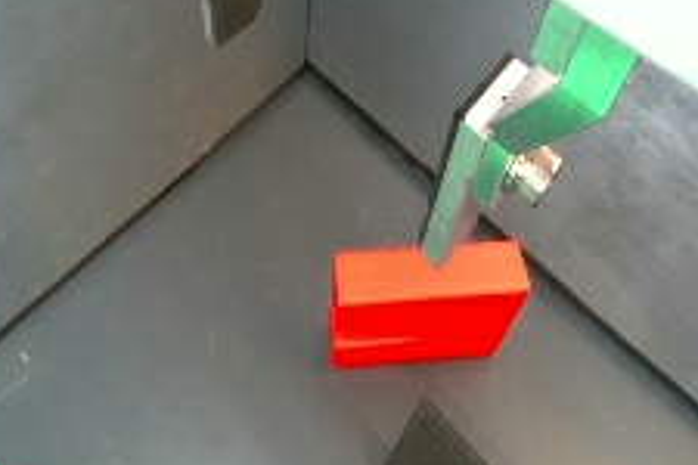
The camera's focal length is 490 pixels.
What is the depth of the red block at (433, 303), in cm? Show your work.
Real size ≈ 10.2 cm
Endpoints: (331, 311), (526, 296)
Size in pixels = √((526 − 331)² + (311 − 296)²) = 196 px
Depth = focal length × real size / size in pixels = 490 × 10.2 / 196 = 25.5 cm
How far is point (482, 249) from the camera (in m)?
0.259
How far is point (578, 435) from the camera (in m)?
0.276
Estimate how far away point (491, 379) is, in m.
0.292
